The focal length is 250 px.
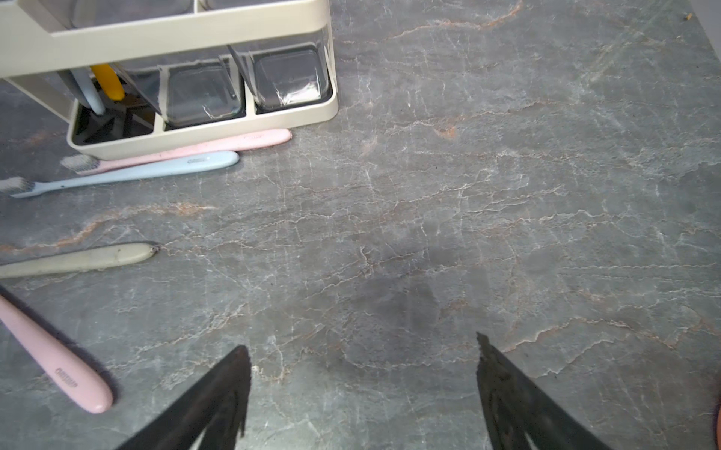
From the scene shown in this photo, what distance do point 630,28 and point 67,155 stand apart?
2.034 feet

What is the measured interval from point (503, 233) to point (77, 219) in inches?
13.81

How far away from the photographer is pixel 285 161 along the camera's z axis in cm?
22.9

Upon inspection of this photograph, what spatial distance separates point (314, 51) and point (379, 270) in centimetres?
20.5

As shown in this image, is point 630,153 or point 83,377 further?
point 630,153

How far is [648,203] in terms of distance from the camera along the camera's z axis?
223 mm

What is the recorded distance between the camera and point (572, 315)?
18.9cm

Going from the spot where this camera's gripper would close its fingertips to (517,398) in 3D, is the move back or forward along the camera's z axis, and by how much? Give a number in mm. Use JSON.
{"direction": "back", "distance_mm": 23}

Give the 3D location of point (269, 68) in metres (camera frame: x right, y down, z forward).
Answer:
(-0.088, -0.133, 0.239)

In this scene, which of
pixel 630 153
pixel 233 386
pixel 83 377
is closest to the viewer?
pixel 233 386

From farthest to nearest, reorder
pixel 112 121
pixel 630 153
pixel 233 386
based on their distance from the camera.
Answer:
pixel 630 153
pixel 112 121
pixel 233 386

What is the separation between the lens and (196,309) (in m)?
0.18

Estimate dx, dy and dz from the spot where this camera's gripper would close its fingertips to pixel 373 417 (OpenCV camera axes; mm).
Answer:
(7, 70, 69)

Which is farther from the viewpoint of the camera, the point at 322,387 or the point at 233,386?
the point at 322,387

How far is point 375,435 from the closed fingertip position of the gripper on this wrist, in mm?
102

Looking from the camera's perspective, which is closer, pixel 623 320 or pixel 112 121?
pixel 623 320

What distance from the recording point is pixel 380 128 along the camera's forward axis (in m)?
0.24

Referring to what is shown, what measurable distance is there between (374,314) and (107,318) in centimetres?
19.2

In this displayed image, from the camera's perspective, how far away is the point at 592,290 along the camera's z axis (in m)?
0.20

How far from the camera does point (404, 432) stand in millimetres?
161

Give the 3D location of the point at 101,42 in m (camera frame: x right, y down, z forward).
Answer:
(-0.153, -0.096, 0.147)

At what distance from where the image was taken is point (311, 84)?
0.23m

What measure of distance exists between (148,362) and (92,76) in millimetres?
223

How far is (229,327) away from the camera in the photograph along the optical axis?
181 millimetres

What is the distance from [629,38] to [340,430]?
487 millimetres

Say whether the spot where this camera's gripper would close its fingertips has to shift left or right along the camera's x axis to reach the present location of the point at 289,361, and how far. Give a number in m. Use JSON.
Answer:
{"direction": "left", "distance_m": 0.051}

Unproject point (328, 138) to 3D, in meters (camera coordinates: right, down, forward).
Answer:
(-0.032, -0.071, 0.239)
